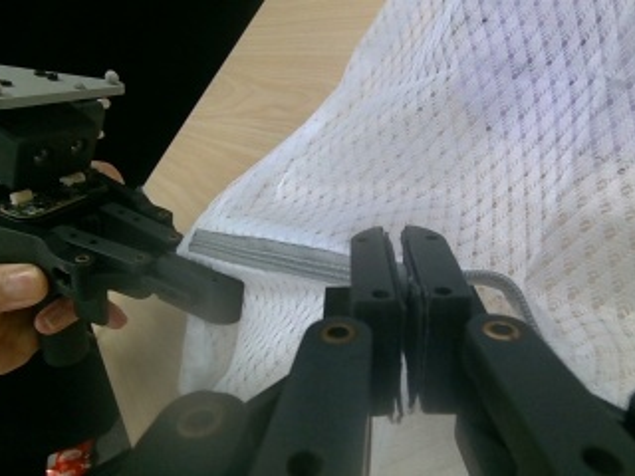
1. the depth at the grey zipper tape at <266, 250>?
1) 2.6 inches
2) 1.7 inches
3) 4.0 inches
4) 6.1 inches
4
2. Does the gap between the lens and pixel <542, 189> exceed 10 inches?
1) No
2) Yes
1
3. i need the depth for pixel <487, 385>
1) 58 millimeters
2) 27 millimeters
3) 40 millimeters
1
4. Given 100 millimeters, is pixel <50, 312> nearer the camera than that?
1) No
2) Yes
1
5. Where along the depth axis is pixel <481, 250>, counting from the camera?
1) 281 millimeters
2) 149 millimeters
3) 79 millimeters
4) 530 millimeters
2
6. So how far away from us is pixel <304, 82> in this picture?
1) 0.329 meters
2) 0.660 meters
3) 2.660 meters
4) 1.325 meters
1
